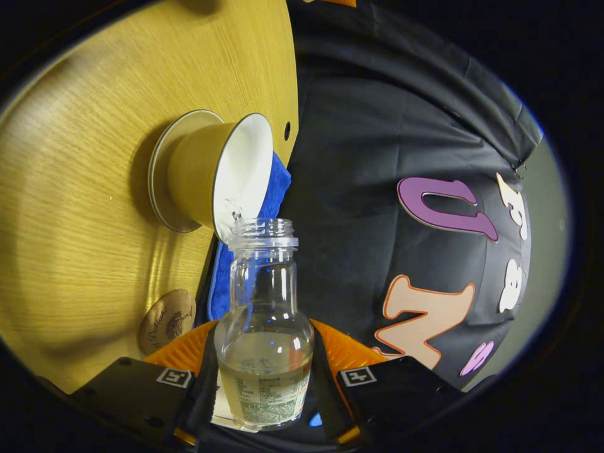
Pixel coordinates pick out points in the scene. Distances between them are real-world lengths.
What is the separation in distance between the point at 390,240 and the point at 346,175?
22.5cm

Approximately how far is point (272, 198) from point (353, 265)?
0.265 metres

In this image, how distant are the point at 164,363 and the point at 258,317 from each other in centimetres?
5.7

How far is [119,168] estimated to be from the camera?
76 millimetres

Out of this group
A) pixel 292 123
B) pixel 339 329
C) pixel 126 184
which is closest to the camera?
pixel 126 184

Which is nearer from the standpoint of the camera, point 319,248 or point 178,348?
point 178,348

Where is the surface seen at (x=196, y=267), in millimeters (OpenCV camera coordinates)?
(-111, 49, 188)

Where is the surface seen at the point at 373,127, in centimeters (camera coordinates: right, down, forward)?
(22.2, -32.4, 49.7)

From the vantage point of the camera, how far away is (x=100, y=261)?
0.072m

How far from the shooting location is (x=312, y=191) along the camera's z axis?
0.540 meters

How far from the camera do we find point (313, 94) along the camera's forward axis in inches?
21.18

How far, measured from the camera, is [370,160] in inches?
20.00

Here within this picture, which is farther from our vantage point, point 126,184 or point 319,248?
point 319,248

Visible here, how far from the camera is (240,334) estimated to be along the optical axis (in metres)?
0.083

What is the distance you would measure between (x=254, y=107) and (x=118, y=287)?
0.986 ft

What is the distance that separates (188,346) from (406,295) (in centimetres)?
48.6

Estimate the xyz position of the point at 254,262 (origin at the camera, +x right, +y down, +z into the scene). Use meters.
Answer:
(-0.022, 0.019, 0.091)

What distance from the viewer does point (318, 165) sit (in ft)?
1.783

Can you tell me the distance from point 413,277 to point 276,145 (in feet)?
1.561

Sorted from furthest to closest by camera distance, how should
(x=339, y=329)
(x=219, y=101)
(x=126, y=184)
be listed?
(x=339, y=329) > (x=219, y=101) > (x=126, y=184)

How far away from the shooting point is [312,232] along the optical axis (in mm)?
510

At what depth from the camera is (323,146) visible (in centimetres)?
53.9

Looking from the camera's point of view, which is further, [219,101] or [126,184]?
[219,101]
